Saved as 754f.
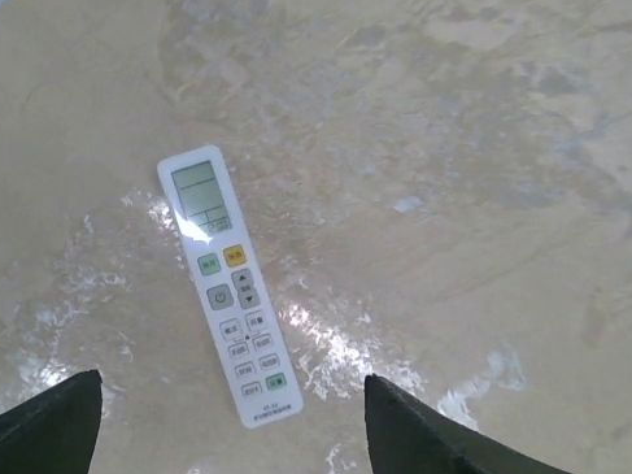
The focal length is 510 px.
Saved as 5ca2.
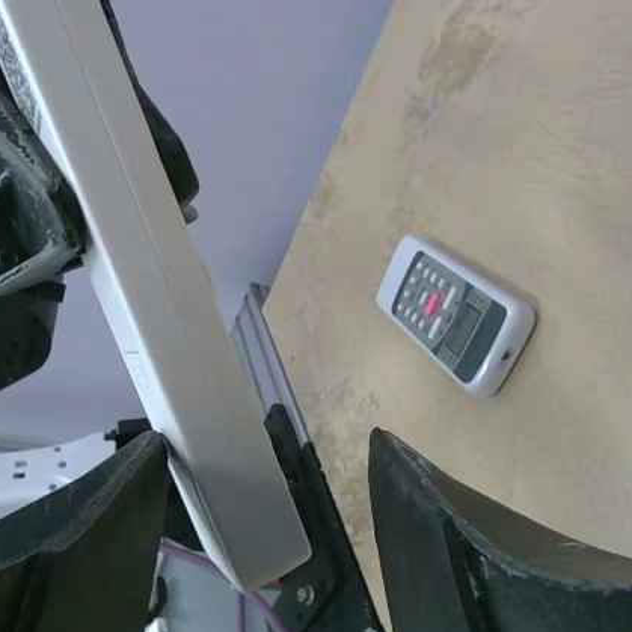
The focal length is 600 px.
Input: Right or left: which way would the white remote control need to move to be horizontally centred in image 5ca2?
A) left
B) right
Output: A
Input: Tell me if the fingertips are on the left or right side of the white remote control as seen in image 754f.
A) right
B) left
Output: A
